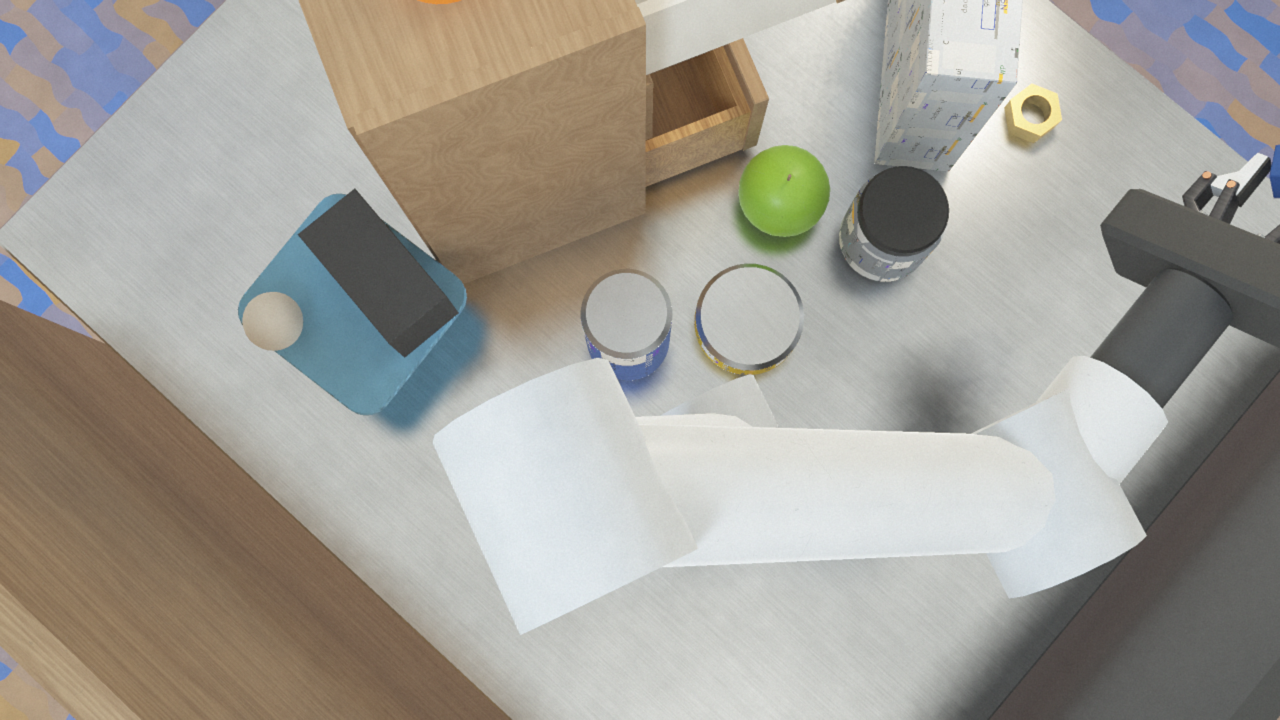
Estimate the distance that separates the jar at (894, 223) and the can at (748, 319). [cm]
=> 14cm
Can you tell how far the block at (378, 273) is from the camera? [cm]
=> 97cm
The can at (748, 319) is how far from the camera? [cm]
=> 108cm
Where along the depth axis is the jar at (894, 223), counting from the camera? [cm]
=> 102cm
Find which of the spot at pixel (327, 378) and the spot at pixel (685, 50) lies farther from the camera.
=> the spot at pixel (327, 378)
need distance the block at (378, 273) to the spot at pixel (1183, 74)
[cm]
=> 128cm
